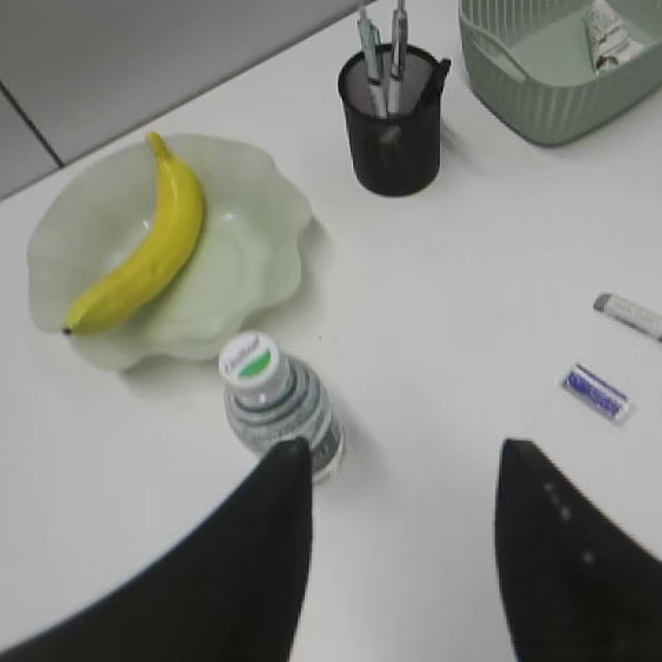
If the gripper drifted off the banana at pixel (146, 272) and ended up over the bottle at pixel (275, 396), which way did it drift, right or left? Right.
Placing cropped thumbnails of the banana at pixel (146, 272) and the bottle at pixel (275, 396) side by side in their original left-to-right order, which would be at the right end, the bottle at pixel (275, 396) or the banana at pixel (146, 272)? The bottle.
Does `assert z(the banana at pixel (146, 272)) <= z(the bottle at pixel (275, 396))` pass, with z the distance along the camera's optical axis? No.
If this photo were flipped left to right, which half would the blue-and-white eraser at pixel (590, 389) appear in, left or right? Left.
